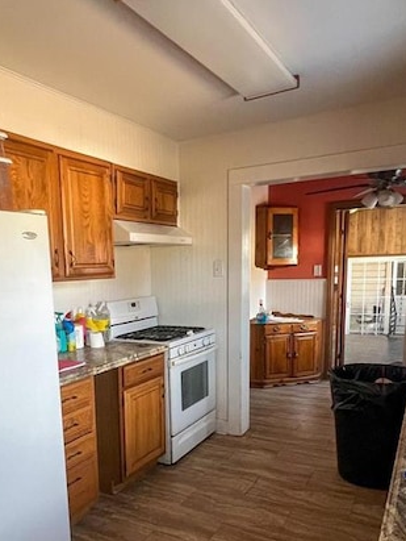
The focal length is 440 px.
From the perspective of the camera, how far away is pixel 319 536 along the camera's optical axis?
2272mm

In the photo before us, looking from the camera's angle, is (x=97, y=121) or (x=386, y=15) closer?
(x=386, y=15)

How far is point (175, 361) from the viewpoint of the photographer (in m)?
3.12

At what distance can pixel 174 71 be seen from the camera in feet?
8.76

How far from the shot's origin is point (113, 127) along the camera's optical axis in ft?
11.0

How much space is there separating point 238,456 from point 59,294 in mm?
1851

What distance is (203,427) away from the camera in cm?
351

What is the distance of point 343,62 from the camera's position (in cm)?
276

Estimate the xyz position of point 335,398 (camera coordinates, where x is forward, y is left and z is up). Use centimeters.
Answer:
(301, -89, -90)

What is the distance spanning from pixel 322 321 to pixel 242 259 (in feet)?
8.41

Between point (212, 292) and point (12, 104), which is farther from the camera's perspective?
point (212, 292)

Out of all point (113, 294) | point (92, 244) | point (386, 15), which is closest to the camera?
point (386, 15)

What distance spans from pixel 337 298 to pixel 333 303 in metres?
0.09

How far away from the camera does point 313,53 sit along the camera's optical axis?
8.59 ft

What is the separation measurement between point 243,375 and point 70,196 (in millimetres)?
2065

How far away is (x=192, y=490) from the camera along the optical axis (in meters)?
2.71

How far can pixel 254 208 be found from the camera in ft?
19.3

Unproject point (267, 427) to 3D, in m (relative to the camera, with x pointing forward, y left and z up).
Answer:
(3.96, -0.58, -1.48)

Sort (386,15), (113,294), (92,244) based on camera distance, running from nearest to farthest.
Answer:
1. (386,15)
2. (92,244)
3. (113,294)

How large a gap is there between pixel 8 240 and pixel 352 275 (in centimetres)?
517

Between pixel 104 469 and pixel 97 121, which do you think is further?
pixel 97 121

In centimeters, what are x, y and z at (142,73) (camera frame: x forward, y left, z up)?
(267, 37, 107)

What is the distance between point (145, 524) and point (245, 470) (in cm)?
98
